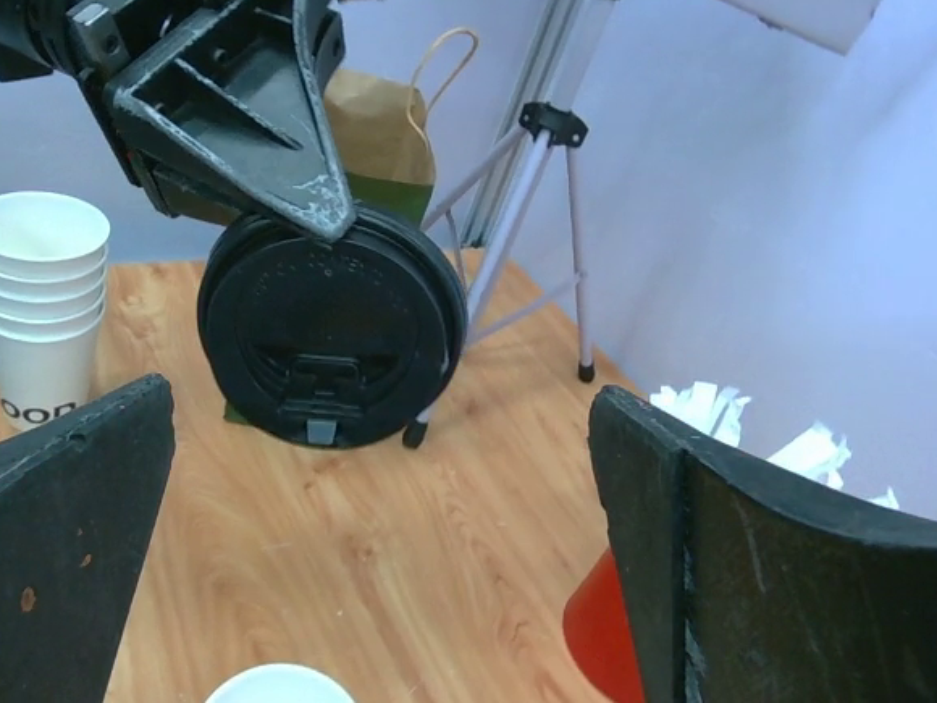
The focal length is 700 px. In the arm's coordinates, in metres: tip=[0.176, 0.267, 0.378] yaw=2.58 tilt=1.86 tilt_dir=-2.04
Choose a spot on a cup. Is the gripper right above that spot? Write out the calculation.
Cup: pixel (36, 230)
Where the gripper would land: below the picture
Gap right in the picture ≈ -0.222 m
Gap up in the picture ≈ 0.336 m
Picture right, in the arm's axes = (cos(yaw), sin(yaw)) = (cos(2.58), sin(2.58)) = (-0.846, 0.533)
Picture up, in the arm's axes = (-sin(yaw), cos(yaw)) = (-0.533, -0.846)
Move = gap right * picture right + gap up * picture up = -0.222 * (-0.846, 0.533) + 0.336 * (-0.533, -0.846) = (0.009, -0.403) m
Target = tip + move = (0.176, 0.267) + (0.009, -0.403) = (0.185, -0.136) m
Length of the move = sqrt(0.009^2 + (-0.403)^2) = 0.403 m
Lined up (within 0.02 m)? 0.403 >= 0.02, so no
